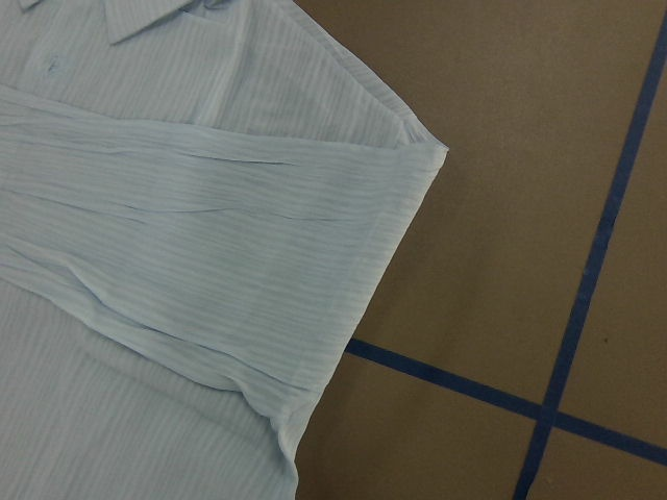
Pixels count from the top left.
lens-to-spot at pixel x=374, y=375 distance - 30 centimetres
the spot at pixel x=222, y=294 depth - 30 centimetres
estimated depth of the spot at pixel x=125, y=325 - 30 centimetres
the spot at pixel x=168, y=307 z-depth - 30 centimetres
range to the spot at pixel x=128, y=256 - 31 centimetres
camera-to-spot at pixel x=106, y=320 distance - 30 centimetres
the spot at pixel x=468, y=153 distance from lens - 32 centimetres
